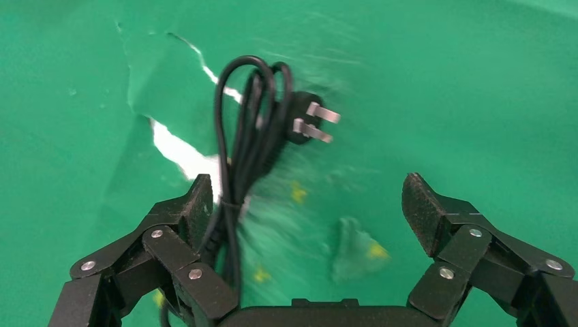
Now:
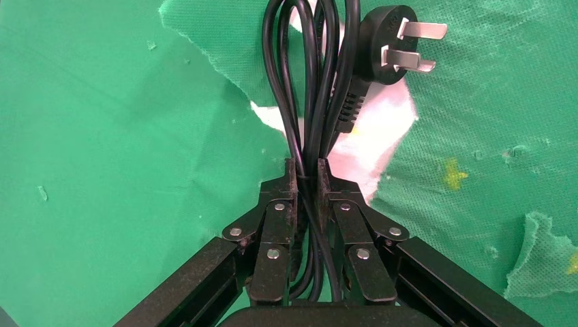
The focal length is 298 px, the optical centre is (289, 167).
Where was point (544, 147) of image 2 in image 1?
[349, 172]
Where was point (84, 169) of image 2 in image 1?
out of view
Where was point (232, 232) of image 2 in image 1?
on the gripper
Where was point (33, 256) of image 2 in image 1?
out of view
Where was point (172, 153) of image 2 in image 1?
[85, 182]
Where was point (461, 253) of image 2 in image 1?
[306, 251]
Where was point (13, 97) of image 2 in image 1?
out of view
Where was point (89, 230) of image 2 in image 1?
out of view
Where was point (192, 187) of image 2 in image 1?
[102, 210]
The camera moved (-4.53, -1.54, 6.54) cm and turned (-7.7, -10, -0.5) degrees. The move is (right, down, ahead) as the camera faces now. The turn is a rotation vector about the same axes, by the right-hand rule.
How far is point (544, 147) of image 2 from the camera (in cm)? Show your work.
Match in image 1: (349, 172)
Lens distortion: small
Without the rotation = (349, 172) rotated by (7.7, 10, 0.5) degrees = (407, 132)
Disparity in x = 407 − 544 = -137 px
Pixels from centre = 407 − 289 = 118 px
Depth = (focal length × move right − pixels from centre × move ahead) / disparity = (298 × (-4.53) − 118 × 6.54) / (-137) = (-1349.94 − 771.72) / (-137) = -2121.66 / (-137) = 15.5 cm
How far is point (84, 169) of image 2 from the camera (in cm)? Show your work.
Match in image 1: out of view, so can't triangulate
Depth by eye ≈ 26.7 cm
